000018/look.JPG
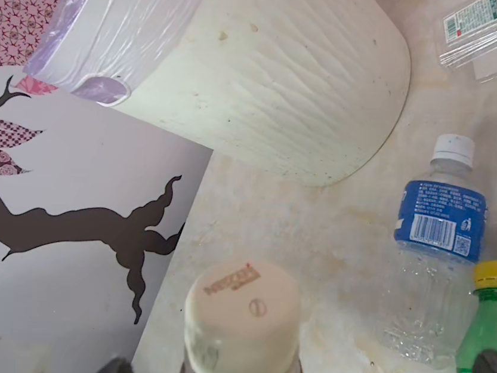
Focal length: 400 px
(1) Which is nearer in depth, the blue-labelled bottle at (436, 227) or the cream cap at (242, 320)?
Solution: cream cap
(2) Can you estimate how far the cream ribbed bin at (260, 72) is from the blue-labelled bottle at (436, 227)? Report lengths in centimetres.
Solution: 17.4
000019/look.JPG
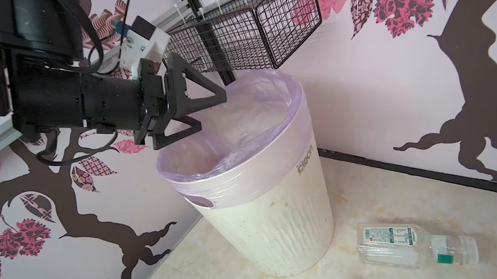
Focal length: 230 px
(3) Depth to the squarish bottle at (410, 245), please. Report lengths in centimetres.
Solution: 36.7
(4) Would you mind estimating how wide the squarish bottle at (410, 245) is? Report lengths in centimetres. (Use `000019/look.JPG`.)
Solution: 7.5
